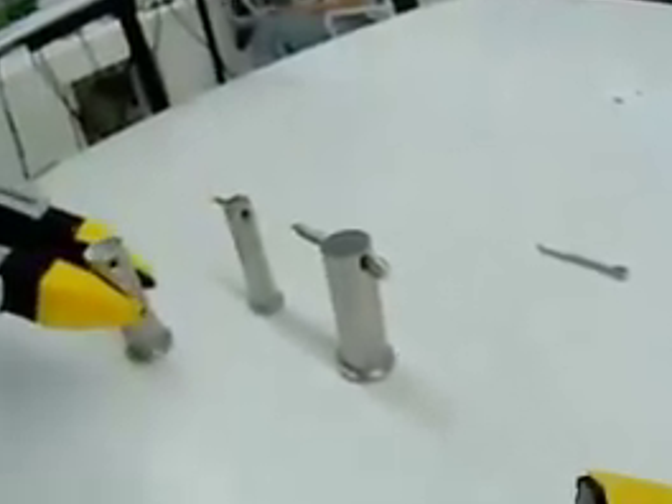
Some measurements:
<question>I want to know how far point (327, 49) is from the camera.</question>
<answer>0.751m</answer>
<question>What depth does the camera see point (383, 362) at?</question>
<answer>0.228m</answer>
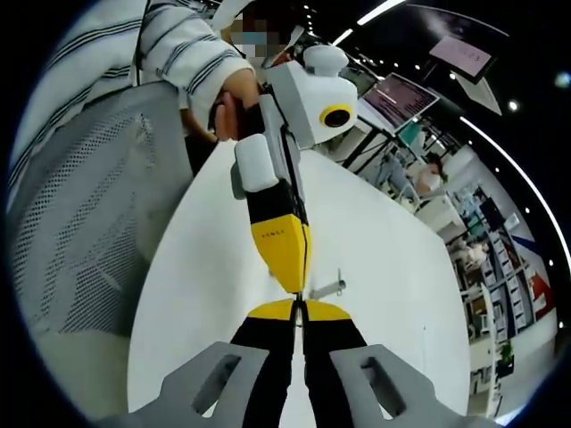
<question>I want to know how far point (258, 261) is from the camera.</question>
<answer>0.250m</answer>
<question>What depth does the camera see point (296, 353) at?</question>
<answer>0.195m</answer>
